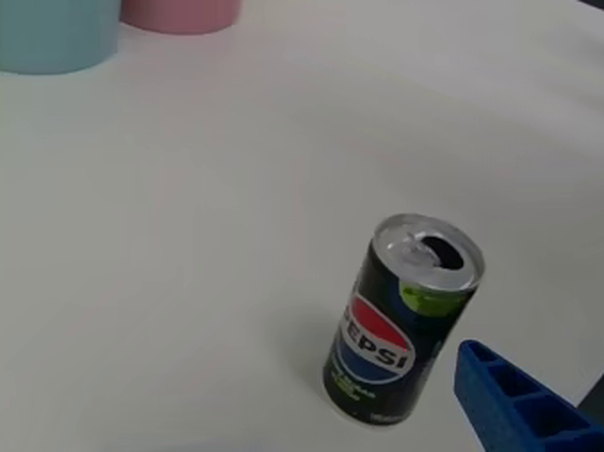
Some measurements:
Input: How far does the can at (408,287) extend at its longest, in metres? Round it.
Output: It comes to about 0.11 m.
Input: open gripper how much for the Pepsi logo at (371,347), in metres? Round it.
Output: Approximately 0.04 m.
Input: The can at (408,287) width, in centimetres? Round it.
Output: Somewhere near 5 cm.
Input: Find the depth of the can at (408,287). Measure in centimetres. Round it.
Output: Estimated at 31 cm.
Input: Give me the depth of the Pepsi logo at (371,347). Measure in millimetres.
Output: 335 mm from the camera.
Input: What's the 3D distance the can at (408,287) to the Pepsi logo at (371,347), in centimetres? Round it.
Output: Close to 4 cm.
